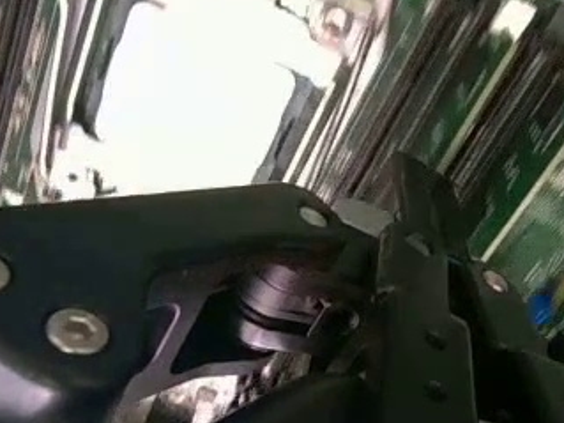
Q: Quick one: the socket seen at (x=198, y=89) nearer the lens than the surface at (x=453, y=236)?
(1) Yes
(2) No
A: (2) No
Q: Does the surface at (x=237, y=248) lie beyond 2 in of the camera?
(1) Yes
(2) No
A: (1) Yes
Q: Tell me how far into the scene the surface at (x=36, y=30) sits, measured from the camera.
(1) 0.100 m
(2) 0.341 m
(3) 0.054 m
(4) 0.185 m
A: (4) 0.185 m
